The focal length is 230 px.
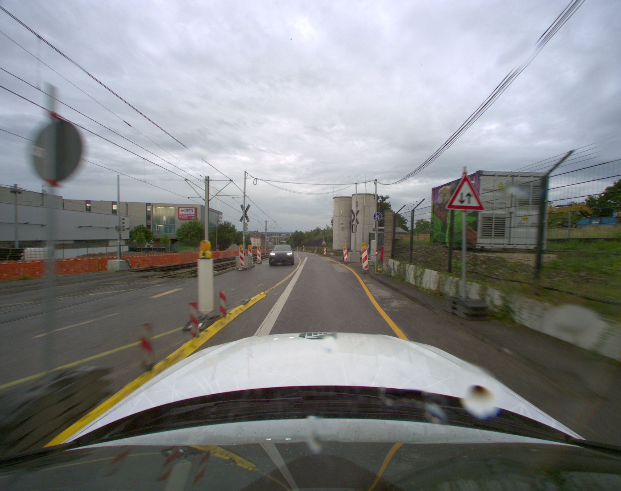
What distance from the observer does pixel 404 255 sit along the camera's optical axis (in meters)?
10.00

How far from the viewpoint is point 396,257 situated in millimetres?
10877

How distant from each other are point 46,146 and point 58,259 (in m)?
21.6

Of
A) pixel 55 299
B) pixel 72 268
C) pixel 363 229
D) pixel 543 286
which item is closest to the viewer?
pixel 543 286

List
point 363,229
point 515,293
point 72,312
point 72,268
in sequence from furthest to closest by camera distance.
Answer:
point 363,229 > point 72,268 > point 72,312 > point 515,293

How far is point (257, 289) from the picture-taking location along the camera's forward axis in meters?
8.21

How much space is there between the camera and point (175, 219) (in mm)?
77201

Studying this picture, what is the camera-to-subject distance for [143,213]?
76166 mm

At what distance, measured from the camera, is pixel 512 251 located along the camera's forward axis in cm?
907

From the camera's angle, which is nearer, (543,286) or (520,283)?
(543,286)

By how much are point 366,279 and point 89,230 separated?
159 ft

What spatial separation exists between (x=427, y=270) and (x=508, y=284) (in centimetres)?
274

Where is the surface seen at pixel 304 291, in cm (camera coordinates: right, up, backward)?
(-34, -154, -761)

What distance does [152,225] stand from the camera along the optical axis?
7658 centimetres

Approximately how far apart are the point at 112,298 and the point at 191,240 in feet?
211

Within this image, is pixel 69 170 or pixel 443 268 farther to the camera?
pixel 443 268

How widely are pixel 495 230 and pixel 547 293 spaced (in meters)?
4.73

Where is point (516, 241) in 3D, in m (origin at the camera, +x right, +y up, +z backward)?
(6.91, 0.09, -7.95)

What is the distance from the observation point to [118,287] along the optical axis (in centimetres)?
869

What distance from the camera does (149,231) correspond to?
64.8 meters

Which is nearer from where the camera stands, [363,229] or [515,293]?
[515,293]

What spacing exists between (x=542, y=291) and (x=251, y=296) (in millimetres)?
6430

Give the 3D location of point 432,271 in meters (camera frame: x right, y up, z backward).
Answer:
(3.63, -0.82, -7.17)
